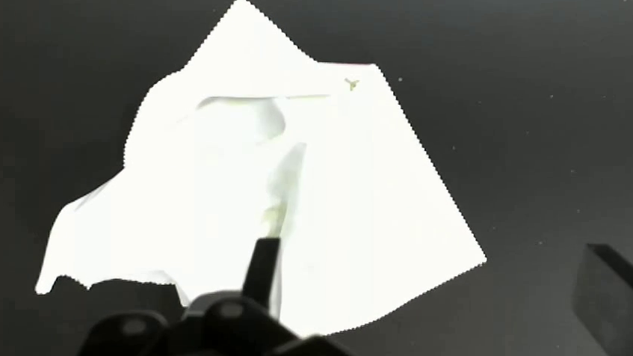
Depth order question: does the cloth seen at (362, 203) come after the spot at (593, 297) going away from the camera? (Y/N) Y
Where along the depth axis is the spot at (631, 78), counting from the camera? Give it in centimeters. Roughly 35.6 cm from the viewpoint.
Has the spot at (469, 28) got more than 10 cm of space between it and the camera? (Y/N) Y
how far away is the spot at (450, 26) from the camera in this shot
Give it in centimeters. About 33.9 cm.
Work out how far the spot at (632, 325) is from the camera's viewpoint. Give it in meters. 0.128 m from the camera.
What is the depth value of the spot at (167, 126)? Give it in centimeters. 34.7 cm or so.
